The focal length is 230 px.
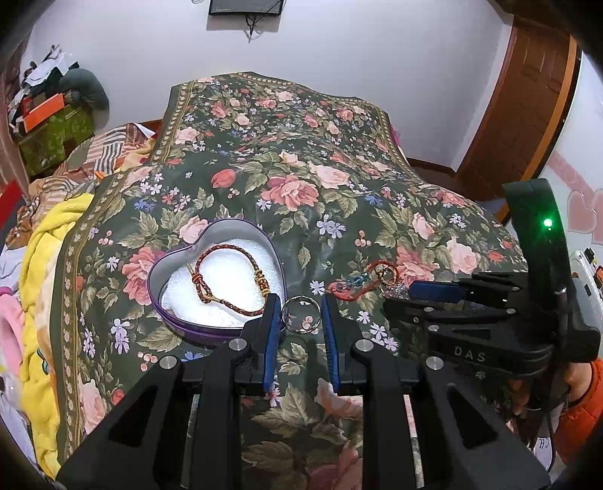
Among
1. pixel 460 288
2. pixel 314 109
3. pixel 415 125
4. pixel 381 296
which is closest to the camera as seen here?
pixel 460 288

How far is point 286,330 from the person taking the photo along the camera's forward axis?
0.16 m

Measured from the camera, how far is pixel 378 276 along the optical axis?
0.22 m

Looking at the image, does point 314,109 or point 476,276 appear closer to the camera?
point 476,276

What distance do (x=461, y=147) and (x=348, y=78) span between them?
1379 millimetres

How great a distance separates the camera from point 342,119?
651 mm

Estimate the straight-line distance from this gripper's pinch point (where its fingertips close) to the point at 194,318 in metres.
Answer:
0.07

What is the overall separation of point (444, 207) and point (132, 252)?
38.3cm

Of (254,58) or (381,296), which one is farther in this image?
(254,58)

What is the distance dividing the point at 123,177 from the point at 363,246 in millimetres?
335

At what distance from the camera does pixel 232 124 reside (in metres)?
0.51

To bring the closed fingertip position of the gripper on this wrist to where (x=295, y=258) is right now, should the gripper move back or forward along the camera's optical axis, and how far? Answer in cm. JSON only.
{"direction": "forward", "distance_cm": 8.0}

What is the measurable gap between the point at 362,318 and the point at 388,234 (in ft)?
0.35

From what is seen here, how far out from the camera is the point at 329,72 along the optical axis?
1.18 m

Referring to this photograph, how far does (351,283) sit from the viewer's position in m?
0.21

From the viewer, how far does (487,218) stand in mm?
283

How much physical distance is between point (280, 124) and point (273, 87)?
0.814ft

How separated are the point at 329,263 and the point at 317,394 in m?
0.12

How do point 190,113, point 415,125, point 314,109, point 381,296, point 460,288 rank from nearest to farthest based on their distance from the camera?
point 460,288
point 381,296
point 190,113
point 314,109
point 415,125

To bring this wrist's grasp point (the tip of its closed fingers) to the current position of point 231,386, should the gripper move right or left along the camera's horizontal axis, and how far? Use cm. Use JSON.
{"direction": "left", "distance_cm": 2.2}

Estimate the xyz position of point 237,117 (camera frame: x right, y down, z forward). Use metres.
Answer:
(-0.171, -0.330, 0.531)

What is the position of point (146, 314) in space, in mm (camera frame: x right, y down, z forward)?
(-121, 55, 142)

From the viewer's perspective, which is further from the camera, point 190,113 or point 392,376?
point 190,113

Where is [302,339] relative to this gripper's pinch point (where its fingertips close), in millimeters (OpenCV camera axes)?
(0, 36, 30)

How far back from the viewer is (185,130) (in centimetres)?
42.0

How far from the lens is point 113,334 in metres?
0.12

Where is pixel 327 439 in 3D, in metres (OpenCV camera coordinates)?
(0.016, 0.124, 0.106)
